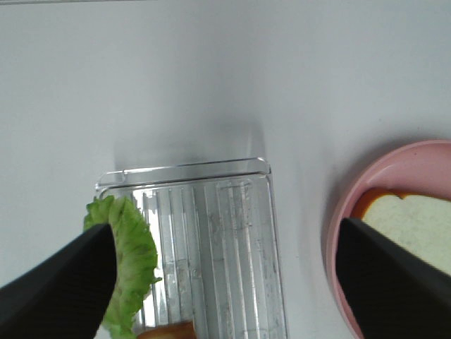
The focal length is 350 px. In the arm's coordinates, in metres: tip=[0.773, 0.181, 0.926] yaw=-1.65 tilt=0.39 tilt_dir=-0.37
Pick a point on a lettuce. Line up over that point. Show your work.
Lettuce: pixel (135, 245)
Spot straight below the gripper: (193, 191)
Error right in the picture ≈ -0.048 m
Error up in the picture ≈ -0.044 m
Picture right, in the arm's axes = (cos(yaw), sin(yaw)) = (cos(-1.65), sin(-1.65)) = (-0.079, -0.997)
Picture up, in the arm's axes = (-sin(yaw), cos(yaw)) = (0.997, -0.079)
Move = error right * picture right + error up * picture up = -0.048 * (-0.079, -0.997) + (-0.044) * (0.997, -0.079) = (-0.040, 0.051) m
New position = tip + move = (0.773, 0.181) + (-0.040, 0.051) = (0.733, 0.232) m
Distance to move = sqrt((-0.040)^2 + 0.051^2) = 0.065 m
Lined up already (within 0.02 m)? 0.065 >= 0.02, so no
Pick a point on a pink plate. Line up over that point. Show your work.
Pink plate: pixel (418, 166)
Spot straight below the gripper: (193, 191)
Error right in the picture ≈ 0.211 m
Error up in the picture ≈ 0.027 m
Picture right, in the arm's axes = (cos(yaw), sin(yaw)) = (cos(-1.65), sin(-1.65)) = (-0.079, -0.997)
Picture up, in the arm's axes = (-sin(yaw), cos(yaw)) = (0.997, -0.079)
Move = error right * picture right + error up * picture up = 0.211 * (-0.079, -0.997) + 0.027 * (0.997, -0.079) = (0.010, -0.212) m
New position = tip + move = (0.773, 0.181) + (0.010, -0.212) = (0.783, -0.031) m
Distance to move = sqrt(0.010^2 + (-0.212)^2) = 0.212 m
Lined up already (within 0.02 m)? 0.212 >= 0.02, so no
